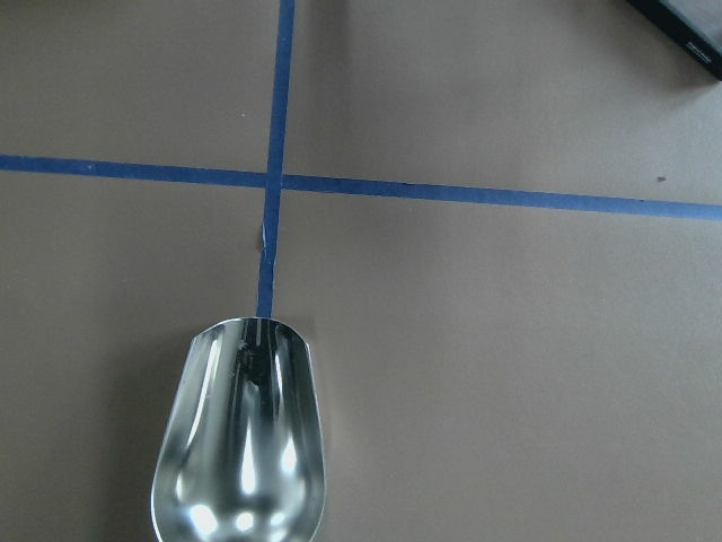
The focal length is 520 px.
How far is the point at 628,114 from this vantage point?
1.165 feet

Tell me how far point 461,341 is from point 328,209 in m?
0.124

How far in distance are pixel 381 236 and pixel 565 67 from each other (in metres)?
0.171

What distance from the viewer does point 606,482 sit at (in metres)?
0.345

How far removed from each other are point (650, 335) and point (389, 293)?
0.178 metres

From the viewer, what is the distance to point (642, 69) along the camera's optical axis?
1.170 ft

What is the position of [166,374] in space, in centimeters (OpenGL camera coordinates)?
(-12.6, -6.8, -33.6)

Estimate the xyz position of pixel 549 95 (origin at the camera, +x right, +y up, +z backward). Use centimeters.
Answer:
(12.7, 11.8, -35.3)

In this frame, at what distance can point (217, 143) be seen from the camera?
343mm

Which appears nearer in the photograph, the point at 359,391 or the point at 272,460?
the point at 272,460

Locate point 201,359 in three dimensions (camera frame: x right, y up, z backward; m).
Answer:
(-0.099, -0.055, -0.319)

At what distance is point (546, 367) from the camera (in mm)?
346

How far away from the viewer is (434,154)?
1.143 ft

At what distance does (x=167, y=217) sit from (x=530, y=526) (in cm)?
31.2

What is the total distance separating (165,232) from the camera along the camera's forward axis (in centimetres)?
33.9

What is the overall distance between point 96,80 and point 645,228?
378 mm

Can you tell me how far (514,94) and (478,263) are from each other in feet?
0.385

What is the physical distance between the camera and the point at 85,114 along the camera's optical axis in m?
0.340

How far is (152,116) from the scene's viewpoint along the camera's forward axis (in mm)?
341

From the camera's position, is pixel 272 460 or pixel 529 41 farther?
pixel 529 41
